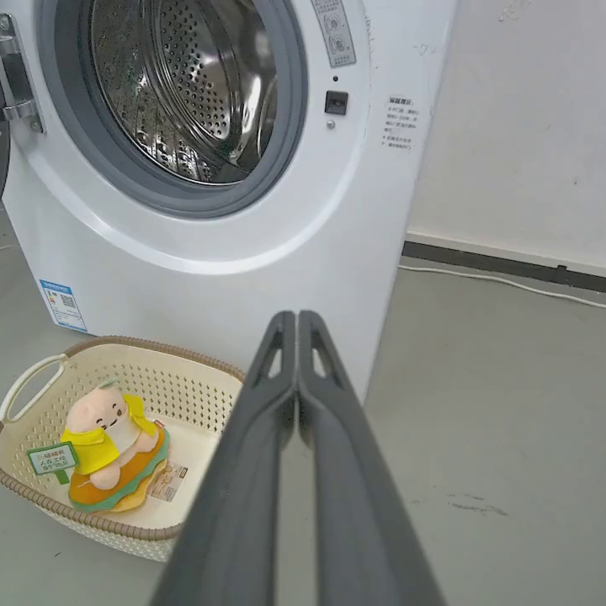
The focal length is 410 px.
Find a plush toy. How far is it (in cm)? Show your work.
Pixel: (117, 440)
Endpoints: (106, 380), (126, 509)
Apparent span = √((126 - 106)² + (509 - 380)²) = 131 px
True span ≈ 17.3 cm
Distance = focal length · true span / apparent span = 410 · 17.3 / 131 = 54.1 cm
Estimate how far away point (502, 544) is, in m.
0.54
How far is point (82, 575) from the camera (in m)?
0.50
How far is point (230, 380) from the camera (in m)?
0.58
